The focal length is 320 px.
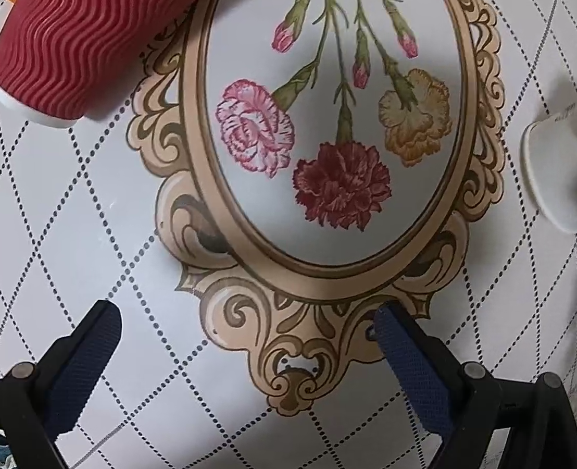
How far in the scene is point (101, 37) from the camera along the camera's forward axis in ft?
0.329

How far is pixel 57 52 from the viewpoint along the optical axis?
0.093 metres

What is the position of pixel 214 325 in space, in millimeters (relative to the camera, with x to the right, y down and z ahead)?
(-42, 54, 180)

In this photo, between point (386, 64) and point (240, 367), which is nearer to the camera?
point (386, 64)

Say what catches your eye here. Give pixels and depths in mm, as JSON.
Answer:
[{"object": "red ribbed cup", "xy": [99, 3], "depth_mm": 87}]

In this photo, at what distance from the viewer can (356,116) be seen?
6.51 inches

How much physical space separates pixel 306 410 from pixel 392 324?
12.7 cm

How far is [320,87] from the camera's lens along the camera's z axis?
0.535 ft

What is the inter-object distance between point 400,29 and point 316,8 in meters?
0.053

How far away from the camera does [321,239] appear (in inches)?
6.90

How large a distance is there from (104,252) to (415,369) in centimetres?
17.4

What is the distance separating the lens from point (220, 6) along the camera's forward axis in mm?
151

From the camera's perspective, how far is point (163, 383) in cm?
18.5

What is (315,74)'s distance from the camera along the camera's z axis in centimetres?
16.2

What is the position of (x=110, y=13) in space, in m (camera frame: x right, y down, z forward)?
(-0.071, -0.091, 0.094)

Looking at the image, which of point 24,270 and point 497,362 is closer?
point 24,270

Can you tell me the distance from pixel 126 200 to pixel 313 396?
0.554 ft
